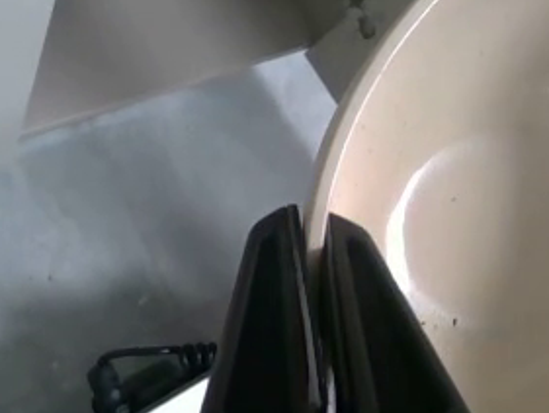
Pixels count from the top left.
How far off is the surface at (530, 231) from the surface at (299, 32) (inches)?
25.2 in

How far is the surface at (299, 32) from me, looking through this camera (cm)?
77.8 cm

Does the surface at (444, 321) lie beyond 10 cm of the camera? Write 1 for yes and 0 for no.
1

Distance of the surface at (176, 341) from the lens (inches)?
29.9 in

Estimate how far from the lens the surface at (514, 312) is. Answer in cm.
17.5 cm

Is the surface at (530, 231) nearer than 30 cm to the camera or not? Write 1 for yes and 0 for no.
1

